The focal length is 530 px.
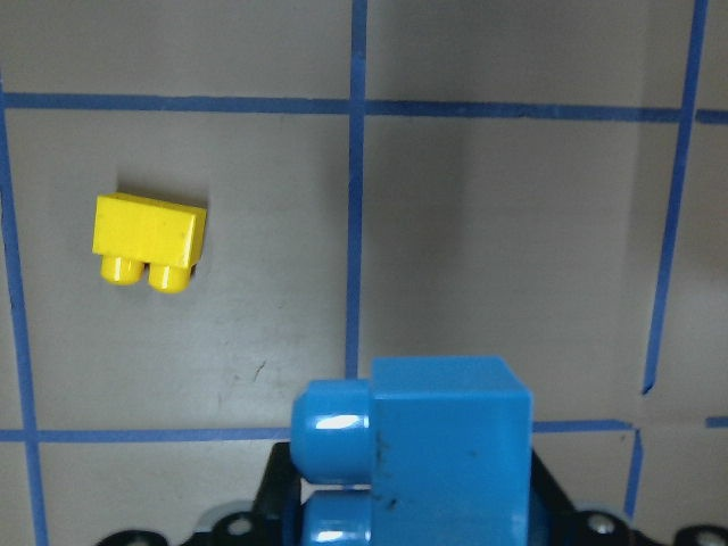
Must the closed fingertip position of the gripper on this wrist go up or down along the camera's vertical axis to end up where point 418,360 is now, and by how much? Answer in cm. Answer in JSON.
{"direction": "up", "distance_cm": 3.3}

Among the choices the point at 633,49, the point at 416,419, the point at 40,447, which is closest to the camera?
the point at 416,419

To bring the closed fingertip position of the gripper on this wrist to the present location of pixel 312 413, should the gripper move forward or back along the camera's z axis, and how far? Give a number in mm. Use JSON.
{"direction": "back", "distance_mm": 27}

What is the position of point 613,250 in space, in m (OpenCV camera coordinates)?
(0.187, -0.018, 0.400)

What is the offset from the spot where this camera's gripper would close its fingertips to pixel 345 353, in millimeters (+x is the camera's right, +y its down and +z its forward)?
(-29, 2, 240)

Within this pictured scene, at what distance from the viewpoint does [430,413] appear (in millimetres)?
124

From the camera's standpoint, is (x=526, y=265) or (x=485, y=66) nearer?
(x=485, y=66)

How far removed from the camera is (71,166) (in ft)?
1.18

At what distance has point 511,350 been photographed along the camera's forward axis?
1.345 ft

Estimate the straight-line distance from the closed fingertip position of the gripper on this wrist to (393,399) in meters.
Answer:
0.05

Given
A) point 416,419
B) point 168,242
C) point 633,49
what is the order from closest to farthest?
point 416,419 → point 168,242 → point 633,49

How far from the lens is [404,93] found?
36.6cm

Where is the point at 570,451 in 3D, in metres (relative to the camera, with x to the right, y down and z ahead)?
(0.167, 0.144, 0.432)

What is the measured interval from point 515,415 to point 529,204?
289mm

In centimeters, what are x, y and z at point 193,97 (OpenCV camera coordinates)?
(-11.7, -12.0, 35.6)

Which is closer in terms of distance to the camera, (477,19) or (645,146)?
(477,19)

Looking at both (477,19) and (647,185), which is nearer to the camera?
(477,19)

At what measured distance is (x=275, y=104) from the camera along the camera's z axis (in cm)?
36.1

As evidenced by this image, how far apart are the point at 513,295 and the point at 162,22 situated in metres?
0.31

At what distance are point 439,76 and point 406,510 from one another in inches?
12.25

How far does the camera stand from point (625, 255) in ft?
1.32

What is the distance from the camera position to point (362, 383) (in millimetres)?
141

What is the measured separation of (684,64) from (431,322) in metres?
0.26

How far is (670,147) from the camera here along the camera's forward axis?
0.39 m

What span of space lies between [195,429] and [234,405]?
0.118ft

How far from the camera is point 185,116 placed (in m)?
0.36

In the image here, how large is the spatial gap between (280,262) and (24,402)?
217mm
